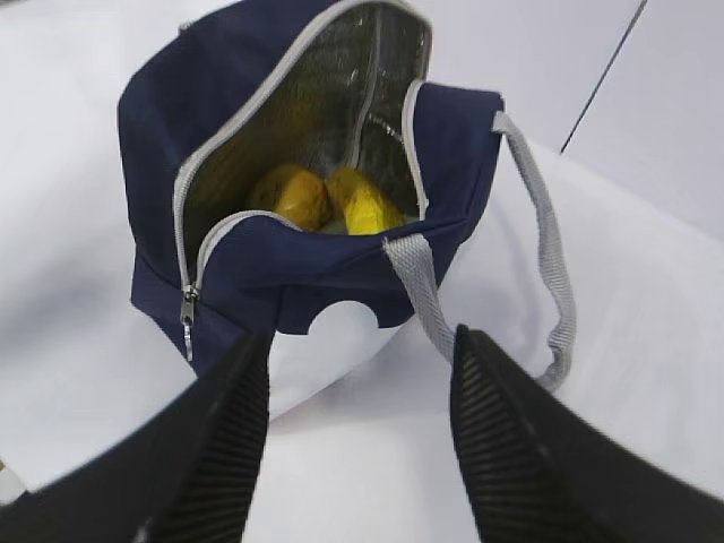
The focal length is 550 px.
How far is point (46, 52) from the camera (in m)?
0.619
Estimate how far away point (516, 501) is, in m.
0.080
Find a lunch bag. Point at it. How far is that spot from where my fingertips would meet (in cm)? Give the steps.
Where the fingertips would meet: at (358, 366), depth ≈ 12.1 cm
Lunch bag: at (263, 85), depth ≈ 32.0 cm
Forward = object depth - fingertip depth = 32.0 - 12.1 = 19.9 cm
Right of the fingertips ≈ -5.7 cm
Down from the fingertips ≈ -12.0 cm
Total distance = √(forward² + right² + down²) = √(19.9² + (-5.7)² + (-12.0)²) = 23.9 cm
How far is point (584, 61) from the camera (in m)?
0.589
